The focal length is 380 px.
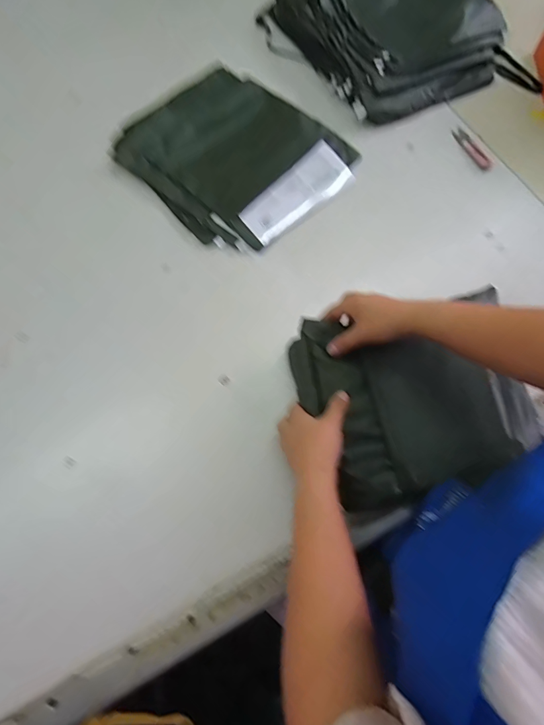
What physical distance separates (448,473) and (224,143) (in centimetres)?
64.8

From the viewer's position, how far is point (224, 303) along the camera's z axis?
24.46 inches

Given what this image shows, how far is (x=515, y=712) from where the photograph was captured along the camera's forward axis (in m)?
0.157

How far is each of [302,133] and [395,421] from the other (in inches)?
21.52

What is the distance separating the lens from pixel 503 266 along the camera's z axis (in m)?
0.644

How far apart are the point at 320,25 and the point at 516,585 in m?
0.946

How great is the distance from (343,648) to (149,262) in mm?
576

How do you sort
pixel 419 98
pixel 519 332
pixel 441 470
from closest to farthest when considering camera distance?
pixel 519 332, pixel 441 470, pixel 419 98

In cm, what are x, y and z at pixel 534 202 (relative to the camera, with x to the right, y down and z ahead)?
(44.0, -26.8, 64.2)

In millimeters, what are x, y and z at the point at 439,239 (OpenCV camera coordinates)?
(288, -212, 657)

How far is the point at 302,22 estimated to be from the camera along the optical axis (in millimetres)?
755

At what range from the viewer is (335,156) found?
0.674 m

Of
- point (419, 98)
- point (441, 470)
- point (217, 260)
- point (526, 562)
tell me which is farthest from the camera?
point (419, 98)

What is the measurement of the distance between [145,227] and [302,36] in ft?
1.691

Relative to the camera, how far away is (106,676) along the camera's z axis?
18.09 inches

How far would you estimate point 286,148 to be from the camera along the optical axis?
2.277ft

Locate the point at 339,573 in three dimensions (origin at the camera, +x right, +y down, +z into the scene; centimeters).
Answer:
(6.2, 19.3, 35.1)

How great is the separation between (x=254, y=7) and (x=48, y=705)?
1.214m

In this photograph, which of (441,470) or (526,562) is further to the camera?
(441,470)

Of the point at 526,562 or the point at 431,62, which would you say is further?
the point at 431,62

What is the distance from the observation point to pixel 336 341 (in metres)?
0.493

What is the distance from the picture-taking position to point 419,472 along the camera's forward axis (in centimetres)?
46.3

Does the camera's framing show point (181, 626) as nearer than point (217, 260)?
Yes
